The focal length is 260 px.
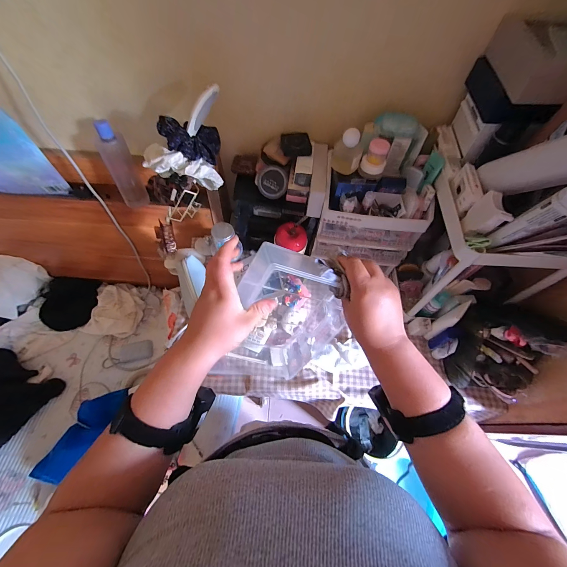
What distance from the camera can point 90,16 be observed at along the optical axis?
46.8cm

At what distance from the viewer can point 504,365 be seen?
570 mm

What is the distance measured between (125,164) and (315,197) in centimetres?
48.1

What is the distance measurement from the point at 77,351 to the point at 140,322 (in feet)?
0.752

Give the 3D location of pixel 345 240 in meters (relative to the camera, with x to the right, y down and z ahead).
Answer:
(0.149, -0.103, 0.625)

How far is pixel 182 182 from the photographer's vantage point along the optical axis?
54.5 cm

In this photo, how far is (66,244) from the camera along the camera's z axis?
3.074 ft

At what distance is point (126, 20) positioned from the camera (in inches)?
19.16

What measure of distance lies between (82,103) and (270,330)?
66.1 cm

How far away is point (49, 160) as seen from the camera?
690 millimetres

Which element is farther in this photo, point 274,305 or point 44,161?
point 44,161

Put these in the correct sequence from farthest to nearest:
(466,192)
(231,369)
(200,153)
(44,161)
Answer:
(44,161) > (231,369) > (200,153) > (466,192)

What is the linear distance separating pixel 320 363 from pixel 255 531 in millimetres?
455

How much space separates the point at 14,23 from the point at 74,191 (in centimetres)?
37.6

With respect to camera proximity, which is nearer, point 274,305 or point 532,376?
point 274,305

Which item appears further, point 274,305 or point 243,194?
point 243,194

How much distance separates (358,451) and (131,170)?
0.778 m

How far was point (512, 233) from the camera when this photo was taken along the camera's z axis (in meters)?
0.390

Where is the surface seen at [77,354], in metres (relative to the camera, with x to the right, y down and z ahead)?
(-0.737, 0.254, 0.933)

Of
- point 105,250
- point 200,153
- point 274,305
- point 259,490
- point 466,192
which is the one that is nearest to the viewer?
point 259,490

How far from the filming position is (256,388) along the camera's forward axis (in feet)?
1.963

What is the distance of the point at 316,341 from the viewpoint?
652 mm

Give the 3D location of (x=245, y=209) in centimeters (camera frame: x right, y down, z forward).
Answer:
(-9.8, -19.0, 67.0)
